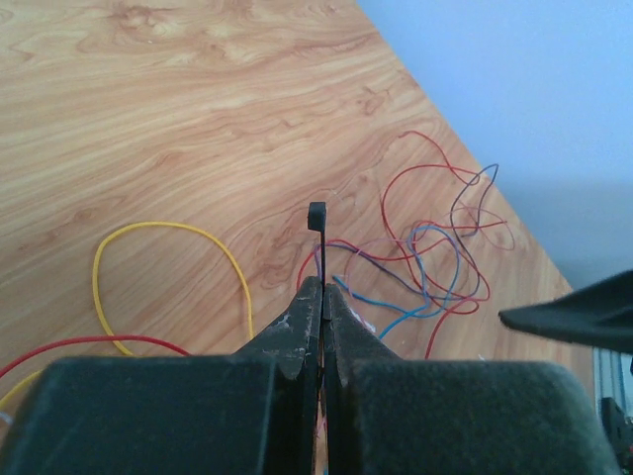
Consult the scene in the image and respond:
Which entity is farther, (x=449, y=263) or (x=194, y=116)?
(x=449, y=263)

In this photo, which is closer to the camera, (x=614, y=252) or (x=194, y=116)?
(x=194, y=116)

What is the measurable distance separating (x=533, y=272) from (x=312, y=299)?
1.540 ft

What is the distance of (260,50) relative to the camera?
33.4 centimetres

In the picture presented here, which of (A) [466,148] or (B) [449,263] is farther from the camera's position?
(A) [466,148]

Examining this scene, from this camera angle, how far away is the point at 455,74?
0.564 m

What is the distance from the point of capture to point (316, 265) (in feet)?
0.866

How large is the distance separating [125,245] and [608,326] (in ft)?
0.730

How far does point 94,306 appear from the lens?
0.169m

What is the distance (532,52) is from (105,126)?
53.2cm

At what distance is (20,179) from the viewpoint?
6.80 inches

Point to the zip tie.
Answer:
(316, 217)

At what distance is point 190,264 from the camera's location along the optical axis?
0.207 metres

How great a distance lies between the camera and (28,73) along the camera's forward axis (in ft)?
0.644

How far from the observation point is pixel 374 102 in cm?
42.7

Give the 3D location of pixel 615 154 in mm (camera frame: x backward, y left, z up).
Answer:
(-516, -397, 117)

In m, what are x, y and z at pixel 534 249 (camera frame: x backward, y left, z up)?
(-0.538, -0.297, -0.012)

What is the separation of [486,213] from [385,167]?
182 mm
